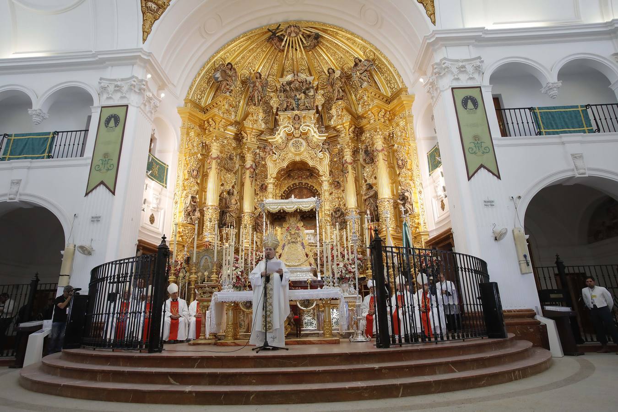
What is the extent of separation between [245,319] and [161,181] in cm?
677

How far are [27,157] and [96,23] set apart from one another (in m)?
4.61

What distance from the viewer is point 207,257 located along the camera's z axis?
11898 millimetres

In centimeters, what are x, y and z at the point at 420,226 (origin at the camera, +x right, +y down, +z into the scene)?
(369, 69, 1223)

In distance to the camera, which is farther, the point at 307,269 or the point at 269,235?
the point at 307,269

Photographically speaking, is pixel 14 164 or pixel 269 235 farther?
pixel 14 164

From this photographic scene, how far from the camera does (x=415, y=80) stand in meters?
12.9

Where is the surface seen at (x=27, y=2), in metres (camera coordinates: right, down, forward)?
(-8.99, -6.48, 11.77)

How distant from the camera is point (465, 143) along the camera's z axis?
9.73 meters

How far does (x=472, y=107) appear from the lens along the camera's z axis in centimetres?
1006

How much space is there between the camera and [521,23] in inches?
443

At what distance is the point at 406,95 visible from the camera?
13414mm

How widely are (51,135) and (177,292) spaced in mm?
6685

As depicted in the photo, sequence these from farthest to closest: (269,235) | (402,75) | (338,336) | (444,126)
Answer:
(402,75), (444,126), (338,336), (269,235)

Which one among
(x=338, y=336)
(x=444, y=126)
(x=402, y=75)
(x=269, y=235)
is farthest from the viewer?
(x=402, y=75)

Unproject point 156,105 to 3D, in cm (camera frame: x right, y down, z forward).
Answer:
(-475, -311, 1148)

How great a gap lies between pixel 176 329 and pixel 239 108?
401 inches

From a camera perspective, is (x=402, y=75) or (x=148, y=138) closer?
(x=148, y=138)

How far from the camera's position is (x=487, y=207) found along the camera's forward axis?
9195mm

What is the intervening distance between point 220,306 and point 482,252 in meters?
6.15

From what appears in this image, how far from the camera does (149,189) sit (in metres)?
11.8

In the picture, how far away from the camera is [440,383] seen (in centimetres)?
441

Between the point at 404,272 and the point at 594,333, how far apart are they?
9062 millimetres
